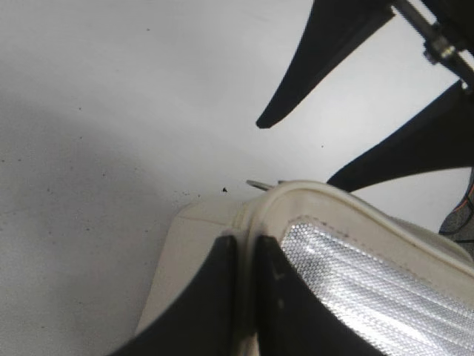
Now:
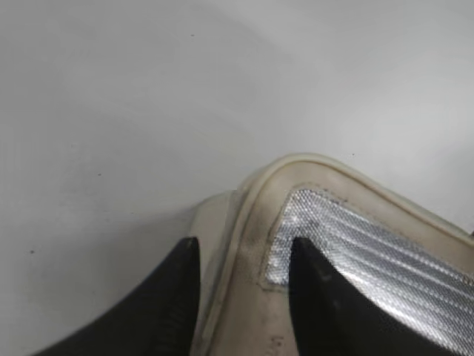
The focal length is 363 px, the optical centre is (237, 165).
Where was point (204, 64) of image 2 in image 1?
[152, 60]
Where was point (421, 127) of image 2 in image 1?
[388, 115]
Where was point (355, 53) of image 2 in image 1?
hidden
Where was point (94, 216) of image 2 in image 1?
[36, 242]
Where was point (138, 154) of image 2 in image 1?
[83, 166]
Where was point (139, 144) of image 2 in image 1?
[84, 155]
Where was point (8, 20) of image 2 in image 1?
out of view
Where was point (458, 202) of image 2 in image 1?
[430, 189]
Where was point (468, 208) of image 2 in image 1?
[440, 194]
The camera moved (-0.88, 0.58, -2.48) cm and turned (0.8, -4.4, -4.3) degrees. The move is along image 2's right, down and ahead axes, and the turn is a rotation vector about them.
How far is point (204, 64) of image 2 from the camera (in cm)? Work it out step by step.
In image 1: (152, 60)
Lens distortion: small
With the camera's turn undone = (152, 60) rotated by (-0.8, 4.4, 4.3) degrees = (189, 62)
Shift in x = 189 - 204 = -15 px
Pixels from centre = 189 - 237 = -48 px
Depth = (focal length * move right - pixels from centre * move ahead) / shift = (363 * (-0.88) - (-48) * (-2.48)) / (-15) = (-319.44 - 119.04) / (-15) = -438.48 / (-15) = 29.2 cm
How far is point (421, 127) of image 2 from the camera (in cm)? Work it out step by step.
In image 1: (388, 115)
Lens distortion: small
With the camera's turn undone = (388, 115) rotated by (-0.8, 4.4, 4.3) degrees = (425, 131)
Shift in x = 425 - 421 = 4 px, too small to triangulate
Depth ~ 33.9 cm
